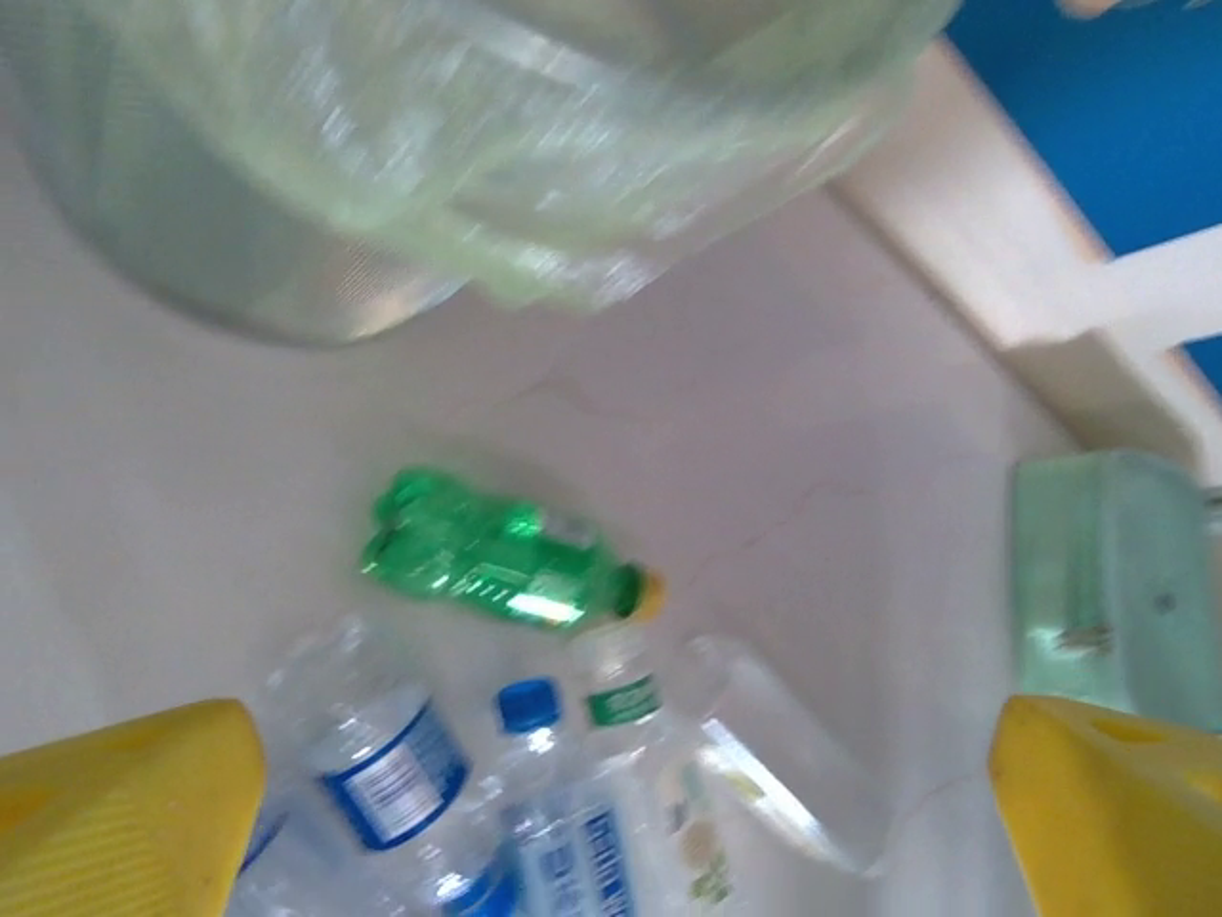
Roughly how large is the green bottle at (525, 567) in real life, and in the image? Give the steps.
Physical size ≈ 14.7 cm
Edges: (375, 516), (638, 607)
Apparent size = sqrt((638 - 375)^2 + (607 - 516)^2) = 278 px
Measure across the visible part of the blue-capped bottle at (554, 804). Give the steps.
Physical size ≈ 4.8 cm
Edges: (503, 817), (600, 793)
Apparent size = sqrt((600 - 503)^2 + (817 - 793)^2) = 100 px
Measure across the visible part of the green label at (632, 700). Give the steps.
Physical size ≈ 3.7 cm
Edges: (591, 715), (656, 693)
Apparent size = sqrt((656 - 591)^2 + (715 - 693)^2) = 69 px
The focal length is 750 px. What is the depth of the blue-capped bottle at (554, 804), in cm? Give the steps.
Distance from the camera = focal length * physical size / apparent size = 750 * 4.8 / 100 = 36.0 cm
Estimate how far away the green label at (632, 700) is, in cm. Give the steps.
Distance from the camera = focal length * physical size / apparent size = 750 * 3.7 / 69 = 40.2 cm
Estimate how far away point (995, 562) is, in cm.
68.9
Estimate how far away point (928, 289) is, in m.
0.70
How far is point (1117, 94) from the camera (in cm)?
50.9
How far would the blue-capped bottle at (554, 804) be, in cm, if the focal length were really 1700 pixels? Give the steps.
Distance from the camera = focal length * physical size / apparent size = 1700 * 4.8 / 100 = 81.6 cm
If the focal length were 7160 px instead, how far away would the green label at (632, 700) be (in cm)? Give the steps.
Distance from the camera = focal length * physical size / apparent size = 7160 * 3.7 / 69 = 383.9 cm
